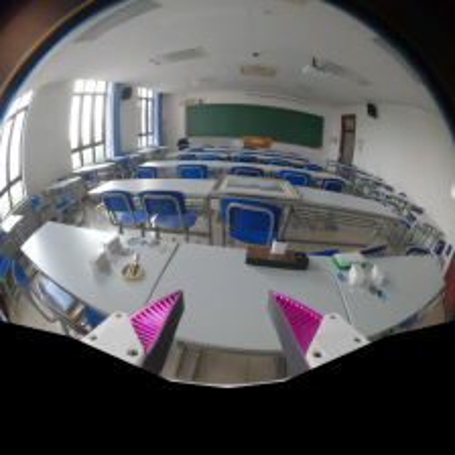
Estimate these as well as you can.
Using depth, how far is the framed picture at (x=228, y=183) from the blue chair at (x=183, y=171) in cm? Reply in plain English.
A string stretched from the framed picture at (x=228, y=183) to the blue chair at (x=183, y=171) would measure 96.8 cm.
